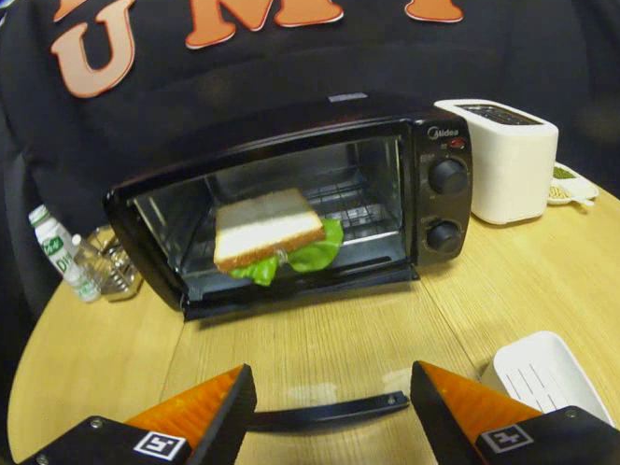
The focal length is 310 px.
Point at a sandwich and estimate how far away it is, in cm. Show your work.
Pixel: (274, 232)
Edge pixels: (214, 254), (338, 220)
Size in the image = sqrt((338 - 214)^2 + (254 - 220)^2) = 129 px
Real size: about 12.0 cm
Depth = focal length * real size / size in the image = 310 * 12.0 / 129 = 28.8 cm
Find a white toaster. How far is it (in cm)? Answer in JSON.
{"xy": [514, 138], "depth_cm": 28.8}
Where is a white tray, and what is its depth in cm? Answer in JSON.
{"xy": [535, 372], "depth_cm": 18.7}
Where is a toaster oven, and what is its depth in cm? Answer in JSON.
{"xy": [357, 174], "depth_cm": 47.1}
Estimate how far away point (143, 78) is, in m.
0.511
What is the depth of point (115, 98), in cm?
52.8
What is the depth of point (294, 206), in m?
0.303
